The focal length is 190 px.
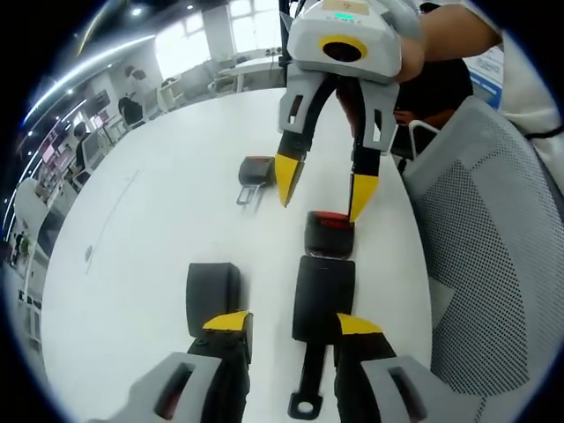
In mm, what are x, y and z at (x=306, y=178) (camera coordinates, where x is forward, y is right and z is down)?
(258, 23, -64)

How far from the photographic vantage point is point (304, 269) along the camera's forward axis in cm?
16.1

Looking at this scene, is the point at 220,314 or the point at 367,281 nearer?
the point at 220,314

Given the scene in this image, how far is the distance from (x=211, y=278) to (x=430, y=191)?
29.7cm

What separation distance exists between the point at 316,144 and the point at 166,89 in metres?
3.657

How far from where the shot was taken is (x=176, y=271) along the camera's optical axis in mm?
190

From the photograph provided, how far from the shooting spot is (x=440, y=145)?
183mm

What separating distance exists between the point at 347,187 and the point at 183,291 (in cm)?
24.6

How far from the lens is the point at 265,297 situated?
0.172 m

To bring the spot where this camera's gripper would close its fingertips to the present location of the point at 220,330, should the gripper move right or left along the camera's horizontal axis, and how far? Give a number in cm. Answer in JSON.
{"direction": "left", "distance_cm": 3.9}

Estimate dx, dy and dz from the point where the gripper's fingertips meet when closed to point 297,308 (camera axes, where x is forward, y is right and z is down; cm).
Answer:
(3.0, 0.3, 1.3)

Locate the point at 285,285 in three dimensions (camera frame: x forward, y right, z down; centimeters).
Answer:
(17.8, -0.4, 6.1)

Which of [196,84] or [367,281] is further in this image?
[196,84]

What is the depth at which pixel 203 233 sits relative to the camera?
21.7 centimetres

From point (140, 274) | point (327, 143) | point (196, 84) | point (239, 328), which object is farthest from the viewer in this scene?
point (196, 84)

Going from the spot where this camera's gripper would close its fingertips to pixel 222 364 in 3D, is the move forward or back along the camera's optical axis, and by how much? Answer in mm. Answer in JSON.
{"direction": "back", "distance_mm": 61}

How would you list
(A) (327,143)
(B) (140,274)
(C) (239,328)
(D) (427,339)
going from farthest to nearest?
(A) (327,143), (B) (140,274), (D) (427,339), (C) (239,328)

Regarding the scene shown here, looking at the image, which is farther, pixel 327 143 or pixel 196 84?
pixel 196 84

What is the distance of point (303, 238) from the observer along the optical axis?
20.6 centimetres

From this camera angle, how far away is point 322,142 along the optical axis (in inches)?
12.18

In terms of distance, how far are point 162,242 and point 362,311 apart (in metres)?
0.259

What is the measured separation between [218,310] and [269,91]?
2.166 feet

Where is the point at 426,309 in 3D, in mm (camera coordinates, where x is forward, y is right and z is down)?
(147, 149, 94)

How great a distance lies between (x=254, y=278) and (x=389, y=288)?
14.2cm

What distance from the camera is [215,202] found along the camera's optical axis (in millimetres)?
244

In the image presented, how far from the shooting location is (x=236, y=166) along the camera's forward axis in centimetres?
28.3

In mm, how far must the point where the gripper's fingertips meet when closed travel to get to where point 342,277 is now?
57
